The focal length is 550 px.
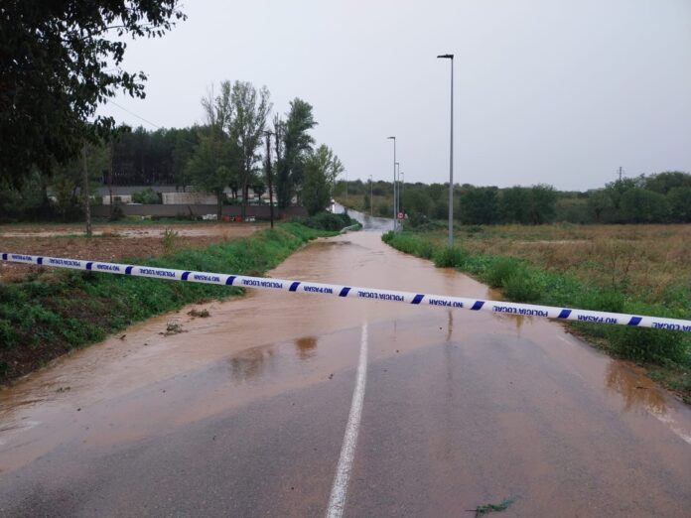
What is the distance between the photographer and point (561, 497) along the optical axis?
12.7 ft

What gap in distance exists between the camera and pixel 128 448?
15.7 ft

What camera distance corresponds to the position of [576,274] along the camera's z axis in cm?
1872

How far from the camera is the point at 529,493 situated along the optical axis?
3.92 m

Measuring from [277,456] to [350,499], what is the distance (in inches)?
36.2

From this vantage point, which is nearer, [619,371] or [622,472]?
[622,472]

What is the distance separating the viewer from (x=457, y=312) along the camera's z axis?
11.8m

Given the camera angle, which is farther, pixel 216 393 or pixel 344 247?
pixel 344 247

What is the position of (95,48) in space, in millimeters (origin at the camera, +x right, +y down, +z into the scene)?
(-3102, -2621, 6855)

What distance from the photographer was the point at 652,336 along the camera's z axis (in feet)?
25.7

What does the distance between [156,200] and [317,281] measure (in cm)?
6768

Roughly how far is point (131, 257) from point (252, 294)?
4.00 meters

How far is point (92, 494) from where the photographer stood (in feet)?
13.0

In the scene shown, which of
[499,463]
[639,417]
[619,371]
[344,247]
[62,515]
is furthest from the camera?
[344,247]

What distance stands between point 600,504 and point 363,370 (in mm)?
3719

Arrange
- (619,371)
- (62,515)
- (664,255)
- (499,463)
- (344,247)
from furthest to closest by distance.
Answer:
1. (344,247)
2. (664,255)
3. (619,371)
4. (499,463)
5. (62,515)

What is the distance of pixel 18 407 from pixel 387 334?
5552mm

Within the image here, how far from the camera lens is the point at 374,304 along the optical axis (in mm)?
12891

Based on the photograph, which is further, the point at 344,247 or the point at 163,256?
the point at 344,247

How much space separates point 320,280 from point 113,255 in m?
7.48

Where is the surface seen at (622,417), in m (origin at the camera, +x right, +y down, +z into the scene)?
(2.78, 1.59, 5.53)

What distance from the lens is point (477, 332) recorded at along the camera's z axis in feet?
31.5

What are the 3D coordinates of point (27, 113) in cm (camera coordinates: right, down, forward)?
(-350, -160, 607)
